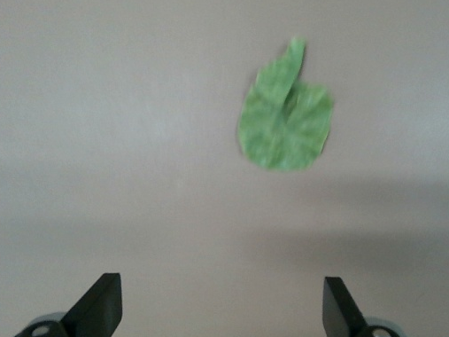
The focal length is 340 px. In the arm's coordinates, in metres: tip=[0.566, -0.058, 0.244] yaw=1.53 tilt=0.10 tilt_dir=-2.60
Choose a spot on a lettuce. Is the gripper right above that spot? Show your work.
Lettuce: pixel (283, 116)
Where the gripper would land: (247, 215)
Error right in the picture ≈ 0.043 m
Error up in the picture ≈ 0.114 m
Picture right, in the arm's axes = (cos(yaw), sin(yaw)) = (cos(1.53), sin(1.53)) = (0.041, 0.999)
Picture up, in the arm's axes = (-sin(yaw), cos(yaw)) = (-0.999, 0.041)
Move = error right * picture right + error up * picture up = 0.043 * (0.041, 0.999) + 0.114 * (-0.999, 0.041) = (-0.112, 0.048) m
New position = tip + move = (0.566, -0.058) + (-0.112, 0.048) = (0.454, -0.010) m
Length of the move = sqrt((-0.112)^2 + 0.048^2) = 0.122 m
Lined up (within 0.02 m)? 0.122 >= 0.02, so no
